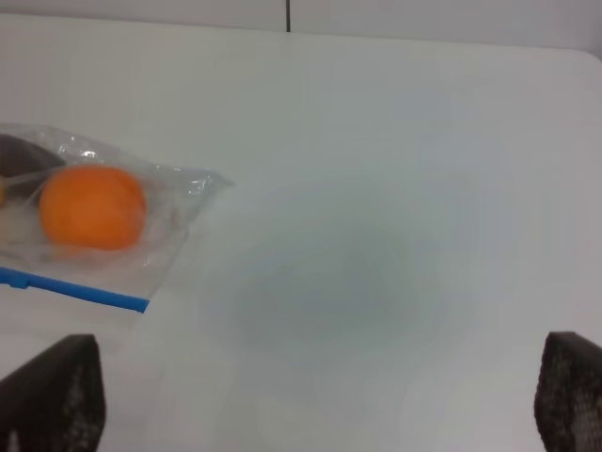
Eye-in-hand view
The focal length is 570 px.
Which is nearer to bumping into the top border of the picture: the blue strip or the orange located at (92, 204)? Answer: the orange
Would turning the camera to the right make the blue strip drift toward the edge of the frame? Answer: yes
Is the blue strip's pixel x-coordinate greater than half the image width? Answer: no
